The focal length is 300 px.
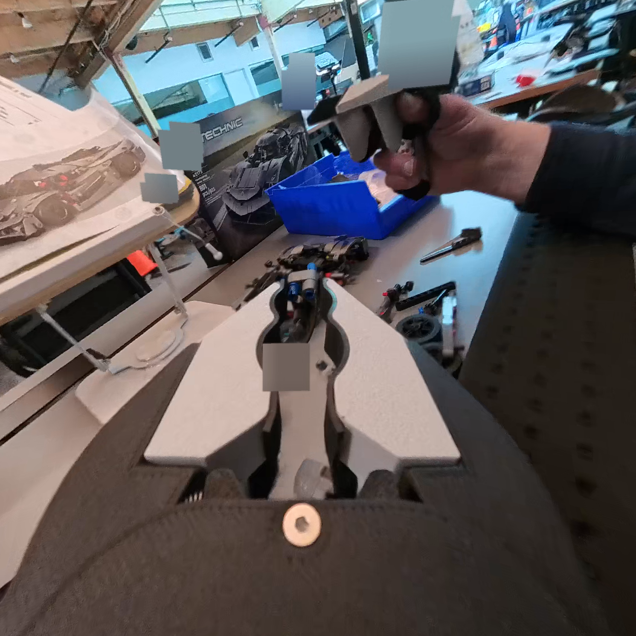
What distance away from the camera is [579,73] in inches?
46.62

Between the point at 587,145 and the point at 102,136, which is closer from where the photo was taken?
the point at 587,145

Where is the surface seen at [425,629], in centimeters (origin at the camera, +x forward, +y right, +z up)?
(4.0, 1.4, -4.0)

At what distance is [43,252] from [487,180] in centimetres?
47.2

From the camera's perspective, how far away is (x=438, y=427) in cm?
7.0

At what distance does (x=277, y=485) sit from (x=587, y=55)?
2.070 meters

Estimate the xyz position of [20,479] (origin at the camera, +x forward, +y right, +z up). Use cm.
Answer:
(32.7, -33.6, -18.2)

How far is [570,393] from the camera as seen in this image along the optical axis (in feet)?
0.658

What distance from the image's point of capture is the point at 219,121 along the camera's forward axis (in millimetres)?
587

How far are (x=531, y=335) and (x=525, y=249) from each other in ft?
0.436

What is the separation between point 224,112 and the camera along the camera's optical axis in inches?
23.38

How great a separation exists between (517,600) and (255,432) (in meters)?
0.050

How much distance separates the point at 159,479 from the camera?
0.058 meters

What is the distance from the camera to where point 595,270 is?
10.90 inches

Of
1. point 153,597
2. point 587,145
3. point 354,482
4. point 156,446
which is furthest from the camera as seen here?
point 587,145

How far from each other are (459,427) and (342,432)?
27mm

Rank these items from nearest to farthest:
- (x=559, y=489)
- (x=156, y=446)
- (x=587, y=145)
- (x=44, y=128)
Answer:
(x=156, y=446), (x=559, y=489), (x=587, y=145), (x=44, y=128)

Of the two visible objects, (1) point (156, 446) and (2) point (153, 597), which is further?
(1) point (156, 446)

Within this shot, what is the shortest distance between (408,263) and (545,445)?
284 millimetres

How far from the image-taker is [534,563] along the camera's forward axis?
5.0 cm

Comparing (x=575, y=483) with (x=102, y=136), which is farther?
(x=102, y=136)

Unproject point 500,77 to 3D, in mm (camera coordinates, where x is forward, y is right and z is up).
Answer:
(1698, 994, 1319)

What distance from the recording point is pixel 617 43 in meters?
1.956
